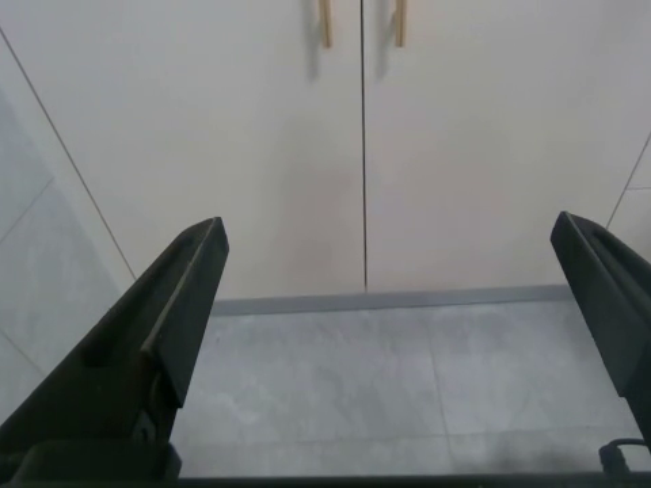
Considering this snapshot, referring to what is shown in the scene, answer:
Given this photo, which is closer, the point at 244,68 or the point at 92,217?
the point at 244,68

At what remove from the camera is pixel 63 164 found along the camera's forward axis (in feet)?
1.957

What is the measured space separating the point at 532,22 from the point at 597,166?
25.4 cm

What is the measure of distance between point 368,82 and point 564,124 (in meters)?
0.273

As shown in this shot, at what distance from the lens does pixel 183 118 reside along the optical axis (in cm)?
55.8

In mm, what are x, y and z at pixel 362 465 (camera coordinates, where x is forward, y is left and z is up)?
(708, -62, -362)

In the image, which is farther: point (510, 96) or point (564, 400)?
point (564, 400)

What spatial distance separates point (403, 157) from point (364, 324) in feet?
1.364

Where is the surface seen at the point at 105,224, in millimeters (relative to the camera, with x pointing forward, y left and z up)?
(672, 323, 29)

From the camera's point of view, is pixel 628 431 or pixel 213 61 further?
pixel 628 431

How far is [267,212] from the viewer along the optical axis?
0.668 meters

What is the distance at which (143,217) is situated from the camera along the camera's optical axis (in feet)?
2.189

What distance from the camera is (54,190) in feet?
1.997

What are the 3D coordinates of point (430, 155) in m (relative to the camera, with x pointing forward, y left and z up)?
(0.599, -0.146, 0.123)

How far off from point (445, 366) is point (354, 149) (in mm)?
468

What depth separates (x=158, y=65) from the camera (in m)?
0.511

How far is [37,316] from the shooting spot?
55.4 centimetres

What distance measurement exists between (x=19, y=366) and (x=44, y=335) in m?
0.052

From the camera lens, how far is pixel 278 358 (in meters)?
0.864

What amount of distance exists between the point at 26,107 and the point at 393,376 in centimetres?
68.9

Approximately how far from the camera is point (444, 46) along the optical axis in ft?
1.628
